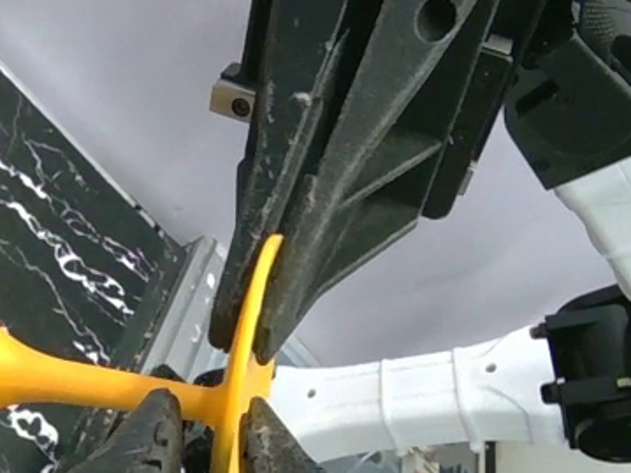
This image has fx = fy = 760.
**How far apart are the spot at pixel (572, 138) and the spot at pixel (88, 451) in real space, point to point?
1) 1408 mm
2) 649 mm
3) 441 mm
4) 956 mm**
3)

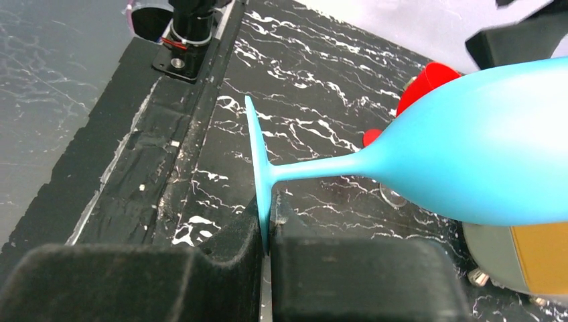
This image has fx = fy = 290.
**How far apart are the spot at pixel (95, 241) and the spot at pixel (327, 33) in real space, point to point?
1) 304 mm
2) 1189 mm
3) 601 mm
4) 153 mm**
3)

